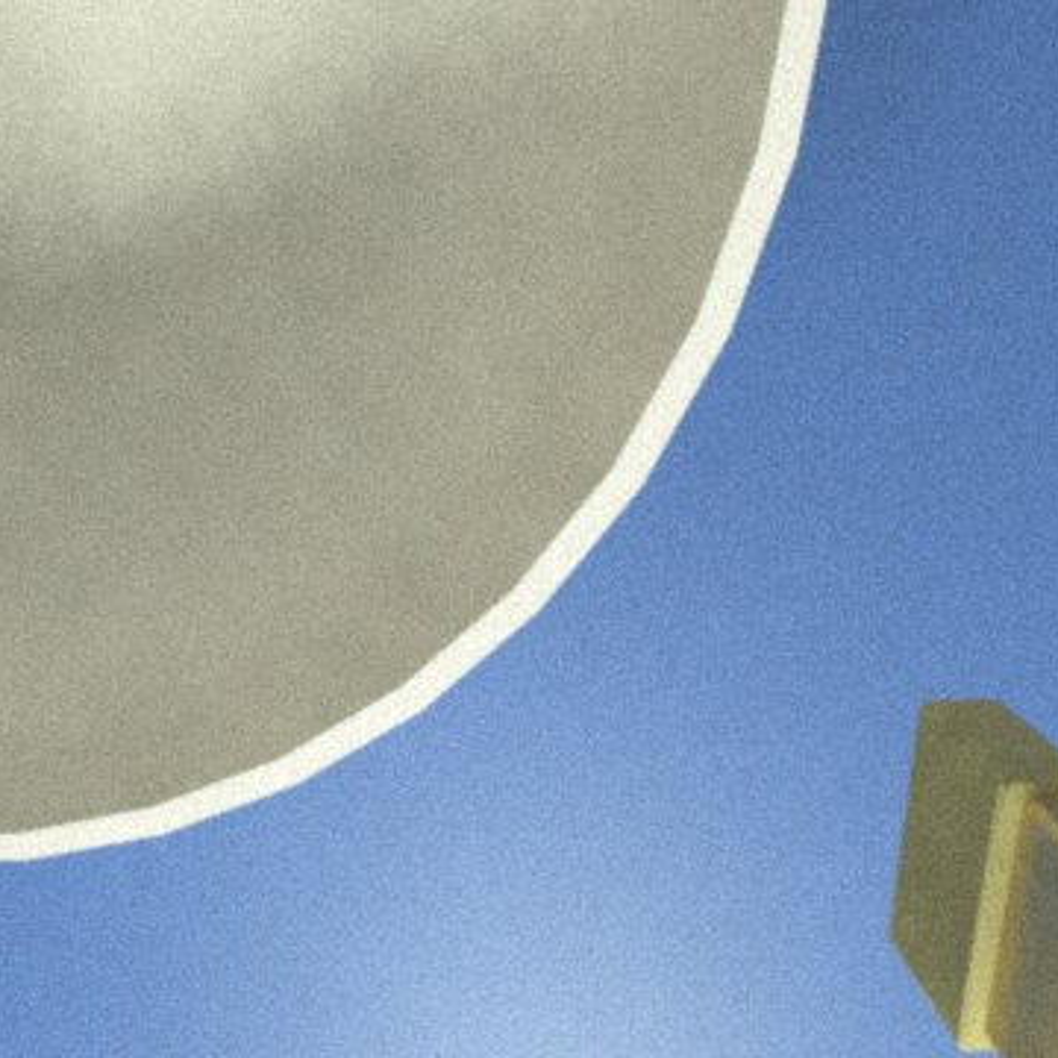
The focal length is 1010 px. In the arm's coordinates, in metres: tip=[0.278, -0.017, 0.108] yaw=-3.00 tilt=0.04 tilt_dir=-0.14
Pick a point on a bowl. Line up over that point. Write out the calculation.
Bowl: pixel (74, 371)
Going straight down, the gripper lands at: (448, 620)
Error right in the image ≈ -0.051 m
Error up in the image ≈ 0.038 m
Image right, in the arm's axes = (cos(yaw), sin(yaw)) = (cos(-3.00), sin(-3.00)) = (-0.990, -0.141)
Image up, in the arm's axes = (-sin(yaw), cos(yaw)) = (0.141, -0.990)
Move = error right × image right + error up × image up = -0.051 × (-0.990, -0.141) + 0.038 × (0.141, -0.990) = (0.056, -0.030) m
New position = tip + move = (0.278, -0.017) + (0.056, -0.030) = (0.334, -0.047) m
Length of the move = √(0.056² + (-0.030)²) = 0.064 m
Lined up before moving (within 0.02 m)? 0.064 ≥ 0.02, so no
